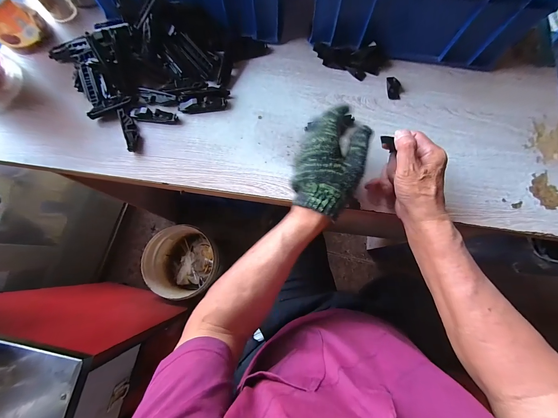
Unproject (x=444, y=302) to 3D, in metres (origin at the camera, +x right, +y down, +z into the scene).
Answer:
(0.206, 0.117, 0.294)

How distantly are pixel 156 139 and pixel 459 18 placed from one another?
51.1 centimetres

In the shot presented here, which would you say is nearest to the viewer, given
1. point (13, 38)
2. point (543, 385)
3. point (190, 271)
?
point (543, 385)

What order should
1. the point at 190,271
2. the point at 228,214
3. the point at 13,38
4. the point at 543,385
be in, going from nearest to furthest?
1. the point at 543,385
2. the point at 13,38
3. the point at 190,271
4. the point at 228,214

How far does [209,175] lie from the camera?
382 millimetres

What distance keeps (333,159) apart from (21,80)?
1.897 feet

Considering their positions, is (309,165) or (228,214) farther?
(228,214)

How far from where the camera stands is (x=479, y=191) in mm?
373

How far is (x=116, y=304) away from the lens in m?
0.992

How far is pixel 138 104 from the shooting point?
0.398 metres

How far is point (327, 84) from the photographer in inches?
16.51

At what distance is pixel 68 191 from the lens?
1.068 m

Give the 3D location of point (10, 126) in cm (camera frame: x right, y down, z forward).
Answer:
(-48.2, -14.9, 42.4)

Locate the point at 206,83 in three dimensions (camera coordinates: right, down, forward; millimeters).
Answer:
(-125, -215, 404)

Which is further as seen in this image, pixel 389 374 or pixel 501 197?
pixel 501 197

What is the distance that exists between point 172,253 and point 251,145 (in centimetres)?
82.2

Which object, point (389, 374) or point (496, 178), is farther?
point (496, 178)

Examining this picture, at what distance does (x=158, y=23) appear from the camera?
38.3cm

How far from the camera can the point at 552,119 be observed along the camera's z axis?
15.66 inches

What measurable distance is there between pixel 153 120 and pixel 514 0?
1.807ft

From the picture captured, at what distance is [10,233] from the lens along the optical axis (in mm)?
886

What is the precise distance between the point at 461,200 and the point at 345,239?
2.472ft

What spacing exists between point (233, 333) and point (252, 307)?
1.49 inches
